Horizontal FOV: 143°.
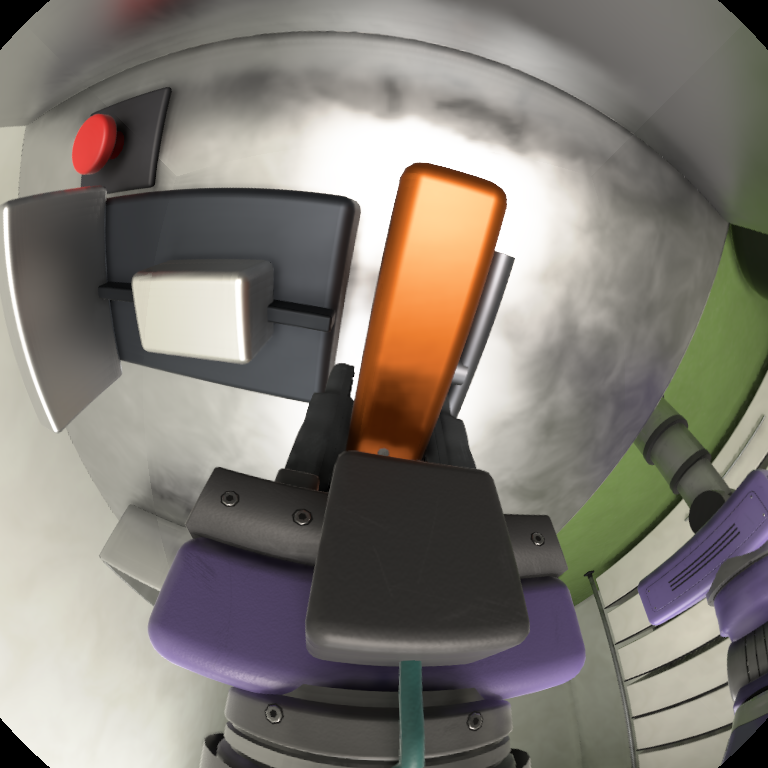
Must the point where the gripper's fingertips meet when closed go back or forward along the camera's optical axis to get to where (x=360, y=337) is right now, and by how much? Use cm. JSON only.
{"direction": "forward", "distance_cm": 7.2}

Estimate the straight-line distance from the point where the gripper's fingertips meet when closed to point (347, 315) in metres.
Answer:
0.089

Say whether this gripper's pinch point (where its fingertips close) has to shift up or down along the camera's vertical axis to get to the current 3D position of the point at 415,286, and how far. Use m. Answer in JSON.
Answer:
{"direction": "up", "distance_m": 0.031}

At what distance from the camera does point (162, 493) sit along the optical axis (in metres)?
0.366

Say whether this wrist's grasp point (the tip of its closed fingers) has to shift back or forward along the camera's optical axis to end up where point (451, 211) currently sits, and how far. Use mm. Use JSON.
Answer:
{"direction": "back", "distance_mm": 91}

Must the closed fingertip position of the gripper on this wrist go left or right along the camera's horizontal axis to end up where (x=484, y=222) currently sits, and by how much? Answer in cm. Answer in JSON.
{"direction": "right", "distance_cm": 2.5}

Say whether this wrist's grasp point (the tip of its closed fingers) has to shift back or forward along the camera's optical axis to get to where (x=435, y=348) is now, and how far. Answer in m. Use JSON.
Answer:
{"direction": "back", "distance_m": 0.071}

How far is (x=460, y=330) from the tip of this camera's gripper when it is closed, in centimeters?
8.0

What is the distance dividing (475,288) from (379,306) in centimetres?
2.7

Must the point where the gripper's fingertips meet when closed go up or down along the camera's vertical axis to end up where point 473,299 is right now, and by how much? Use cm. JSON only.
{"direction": "up", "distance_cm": 2.9}

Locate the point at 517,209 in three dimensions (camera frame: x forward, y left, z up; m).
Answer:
(0.175, -0.092, 0.121)

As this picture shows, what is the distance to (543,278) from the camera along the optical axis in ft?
0.653

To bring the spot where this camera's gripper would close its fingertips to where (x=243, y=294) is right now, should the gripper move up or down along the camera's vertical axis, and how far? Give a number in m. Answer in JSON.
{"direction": "up", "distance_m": 0.047}

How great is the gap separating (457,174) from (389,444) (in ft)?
0.286

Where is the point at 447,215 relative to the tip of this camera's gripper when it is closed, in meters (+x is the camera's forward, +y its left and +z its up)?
(-0.091, -0.015, 0.048)

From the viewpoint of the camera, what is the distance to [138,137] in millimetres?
130

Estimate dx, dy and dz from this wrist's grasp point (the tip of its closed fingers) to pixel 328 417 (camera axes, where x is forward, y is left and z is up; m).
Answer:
(-0.048, 0.021, -0.006)

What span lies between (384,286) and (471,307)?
25 mm

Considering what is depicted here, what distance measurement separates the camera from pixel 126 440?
311 mm

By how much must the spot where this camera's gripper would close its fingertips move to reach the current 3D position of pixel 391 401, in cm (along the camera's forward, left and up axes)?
(-6.1, -0.2, 0.0)
